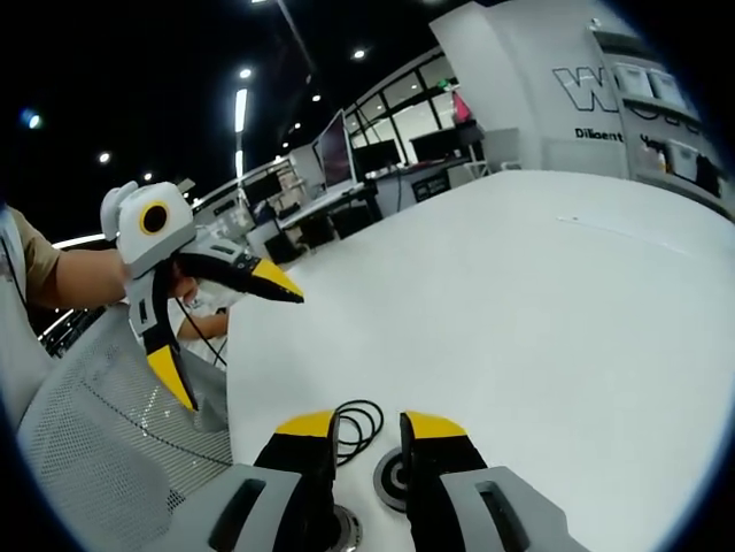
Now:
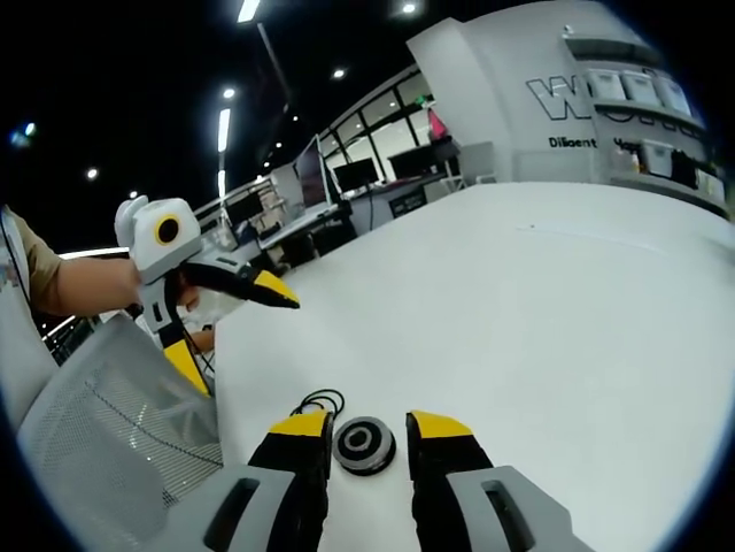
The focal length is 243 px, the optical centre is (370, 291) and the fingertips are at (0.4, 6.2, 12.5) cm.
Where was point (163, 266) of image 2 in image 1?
[152, 257]
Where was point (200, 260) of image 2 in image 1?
[193, 249]
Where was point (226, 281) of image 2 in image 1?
[222, 271]
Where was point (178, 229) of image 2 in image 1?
[166, 217]
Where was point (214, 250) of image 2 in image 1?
[208, 237]
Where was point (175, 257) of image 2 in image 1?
[164, 247]
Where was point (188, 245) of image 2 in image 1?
[179, 234]
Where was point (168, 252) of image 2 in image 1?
[156, 242]
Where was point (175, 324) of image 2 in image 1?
[160, 326]
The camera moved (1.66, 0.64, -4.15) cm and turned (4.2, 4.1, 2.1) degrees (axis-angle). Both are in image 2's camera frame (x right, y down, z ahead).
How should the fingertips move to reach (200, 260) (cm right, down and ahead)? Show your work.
Same point in image 1: (193, 249)
Lens distortion: too large to triangulate
Estimated depth ~ 20.0 cm
Right of the camera ~ -17.2 cm
Down from the camera ~ -3.1 cm
From the fingertips = (right, down, depth) - fingertips = (-17.2, -3.1, 20.0) - (0.4, 6.2, 12.5) = (-17.6, -9.3, 7.5) cm
Would the fingertips close on that exact spot? no
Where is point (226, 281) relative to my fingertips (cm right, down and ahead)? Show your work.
Same point in image 1: (222, 271)
Lens distortion: too large to triangulate
Estimated depth ~ 20.6 cm
Right of the camera ~ -14.0 cm
Down from the camera ~ -1.0 cm
From the fingertips = (right, down, depth) - fingertips = (-14.0, -1.0, 20.6) - (0.4, 6.2, 12.5) = (-14.4, -7.2, 8.1) cm
Would the fingertips close on that exact spot? no
